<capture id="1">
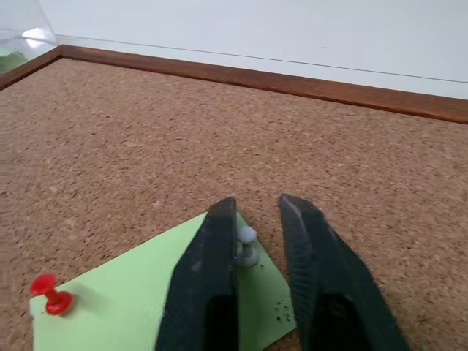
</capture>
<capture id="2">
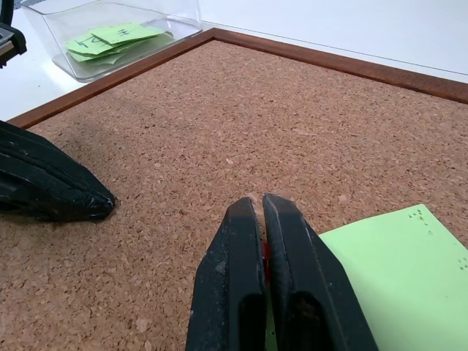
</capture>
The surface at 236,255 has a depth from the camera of 67 mm.
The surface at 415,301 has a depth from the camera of 84 mm.
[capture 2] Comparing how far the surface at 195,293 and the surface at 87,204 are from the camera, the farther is the surface at 87,204.
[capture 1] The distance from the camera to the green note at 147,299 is 91 mm.
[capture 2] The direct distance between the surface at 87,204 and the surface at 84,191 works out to 6 mm.
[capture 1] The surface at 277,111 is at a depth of 155 mm.
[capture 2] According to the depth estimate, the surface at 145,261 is 104 mm from the camera.
